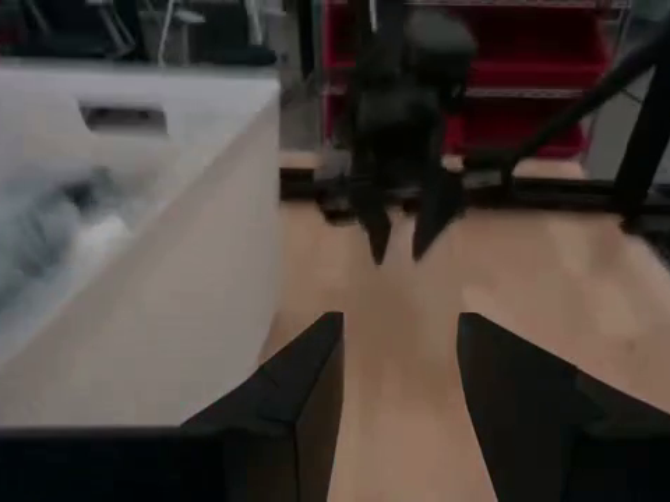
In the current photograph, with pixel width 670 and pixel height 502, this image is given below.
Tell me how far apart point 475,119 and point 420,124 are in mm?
1630

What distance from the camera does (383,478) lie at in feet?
1.000

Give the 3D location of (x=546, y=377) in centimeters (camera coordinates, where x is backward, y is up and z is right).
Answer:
(-7.0, -2.0, 3.4)

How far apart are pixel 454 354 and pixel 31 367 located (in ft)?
1.092

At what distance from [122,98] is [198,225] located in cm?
23.1

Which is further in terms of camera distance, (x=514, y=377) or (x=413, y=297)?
(x=413, y=297)

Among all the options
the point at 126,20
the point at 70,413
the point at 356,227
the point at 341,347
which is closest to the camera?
the point at 341,347

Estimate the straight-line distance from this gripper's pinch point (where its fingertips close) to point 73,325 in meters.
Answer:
0.107

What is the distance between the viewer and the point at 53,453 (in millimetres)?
36

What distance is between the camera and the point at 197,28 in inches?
126.16

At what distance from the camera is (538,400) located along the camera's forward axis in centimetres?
6.6

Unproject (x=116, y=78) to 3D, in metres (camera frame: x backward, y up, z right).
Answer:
(-0.388, 0.144, -0.182)

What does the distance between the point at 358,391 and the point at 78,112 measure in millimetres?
340

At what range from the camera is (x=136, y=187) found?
435 mm

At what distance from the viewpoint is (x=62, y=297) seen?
0.141m

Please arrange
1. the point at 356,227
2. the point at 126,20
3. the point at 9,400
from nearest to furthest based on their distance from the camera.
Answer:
the point at 9,400
the point at 356,227
the point at 126,20

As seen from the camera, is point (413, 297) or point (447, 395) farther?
point (413, 297)

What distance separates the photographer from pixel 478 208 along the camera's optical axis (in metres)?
0.622

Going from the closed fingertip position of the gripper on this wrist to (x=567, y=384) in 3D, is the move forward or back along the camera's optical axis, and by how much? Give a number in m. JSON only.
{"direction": "back", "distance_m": 0.042}

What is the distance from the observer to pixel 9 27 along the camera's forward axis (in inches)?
134.96

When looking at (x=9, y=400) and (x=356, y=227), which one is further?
(x=356, y=227)

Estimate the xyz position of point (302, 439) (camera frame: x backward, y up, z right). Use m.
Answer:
(-0.062, -0.026, -0.004)

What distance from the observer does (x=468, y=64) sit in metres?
0.388

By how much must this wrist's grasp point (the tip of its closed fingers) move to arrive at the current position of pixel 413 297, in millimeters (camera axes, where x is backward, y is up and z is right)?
(-356, -28, 65)

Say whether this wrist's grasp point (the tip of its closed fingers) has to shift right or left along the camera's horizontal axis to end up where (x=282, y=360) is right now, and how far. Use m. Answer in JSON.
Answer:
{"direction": "left", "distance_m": 0.026}

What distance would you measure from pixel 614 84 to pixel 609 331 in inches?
12.49

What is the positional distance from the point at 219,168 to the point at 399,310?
0.264m
